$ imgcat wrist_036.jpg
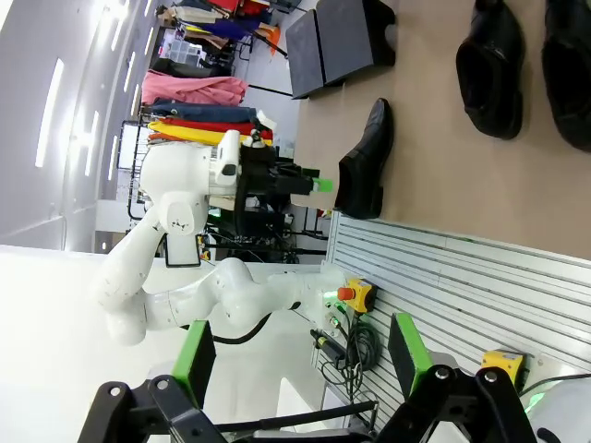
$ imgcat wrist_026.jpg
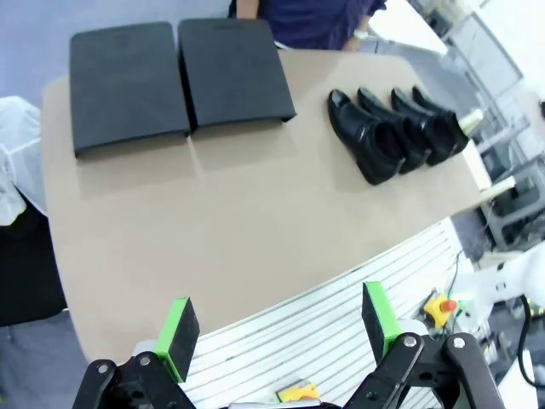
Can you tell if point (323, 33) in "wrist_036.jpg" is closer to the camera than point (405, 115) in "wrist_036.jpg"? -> Nope.
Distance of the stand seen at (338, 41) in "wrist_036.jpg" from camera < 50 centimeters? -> Nope.
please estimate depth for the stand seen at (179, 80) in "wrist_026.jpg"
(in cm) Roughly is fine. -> The depth of the stand seen at (179, 80) in "wrist_026.jpg" is 52 centimeters.
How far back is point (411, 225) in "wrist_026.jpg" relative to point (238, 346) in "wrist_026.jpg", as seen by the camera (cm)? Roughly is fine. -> From the camera, point (411, 225) in "wrist_026.jpg" is more distant than point (238, 346) in "wrist_026.jpg" by 11 centimeters.
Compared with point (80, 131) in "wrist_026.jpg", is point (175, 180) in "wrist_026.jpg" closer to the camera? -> Nope.
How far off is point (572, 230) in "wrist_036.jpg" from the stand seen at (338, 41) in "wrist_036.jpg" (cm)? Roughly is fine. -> The distance of the stand seen at (338, 41) in "wrist_036.jpg" from point (572, 230) in "wrist_036.jpg" is about 68 centimeters.
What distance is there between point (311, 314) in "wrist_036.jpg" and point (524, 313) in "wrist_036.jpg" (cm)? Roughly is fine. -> The vector from point (311, 314) in "wrist_036.jpg" to point (524, 313) in "wrist_036.jpg" has a length of 65 centimeters.
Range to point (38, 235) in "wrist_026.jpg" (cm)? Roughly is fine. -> The distance from the camera to point (38, 235) in "wrist_026.jpg" is 82 centimeters.
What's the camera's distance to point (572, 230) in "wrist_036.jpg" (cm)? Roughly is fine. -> In camera coordinates, point (572, 230) in "wrist_036.jpg" has a depth of 33 centimeters.
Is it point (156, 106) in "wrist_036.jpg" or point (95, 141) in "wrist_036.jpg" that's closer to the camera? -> Of point (156, 106) in "wrist_036.jpg" and point (95, 141) in "wrist_036.jpg", nearest the camera position is point (156, 106) in "wrist_036.jpg".
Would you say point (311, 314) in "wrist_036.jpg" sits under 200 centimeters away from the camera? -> Yep.
